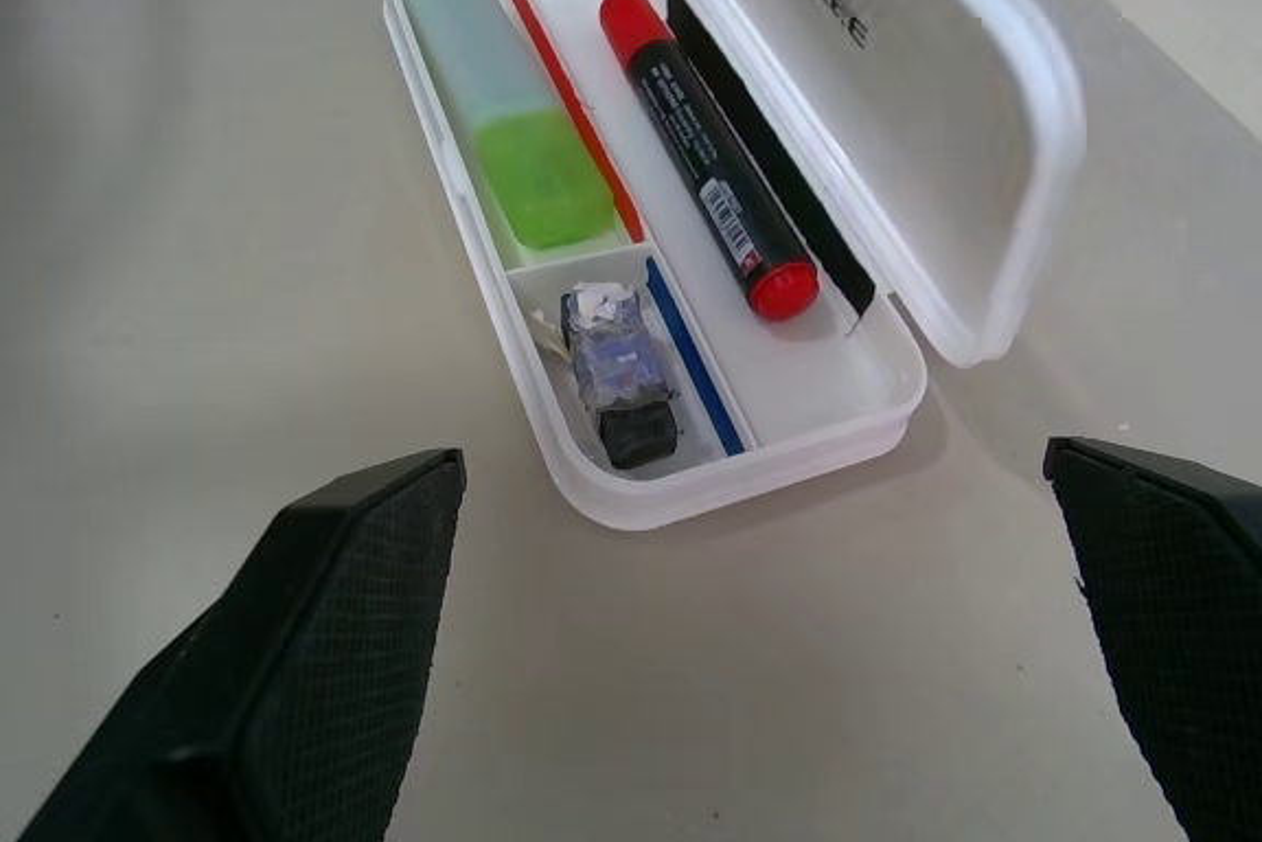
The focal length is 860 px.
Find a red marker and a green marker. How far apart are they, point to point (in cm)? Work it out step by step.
Red marker: pixel (708, 152), depth ≈ 22.5 cm
Green marker: pixel (509, 123), depth ≈ 22.1 cm
Difference in the image plane ≈ 5.2 cm
Depth difference = 22.5 − 22.1 = 0.4 cm
Straight-line distance = √(difference in the image plane² + depth difference²) = √(5.2² + 0.4²) = 5.2 cm
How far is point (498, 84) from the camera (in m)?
0.23
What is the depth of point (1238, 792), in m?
0.07
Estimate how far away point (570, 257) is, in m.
0.22
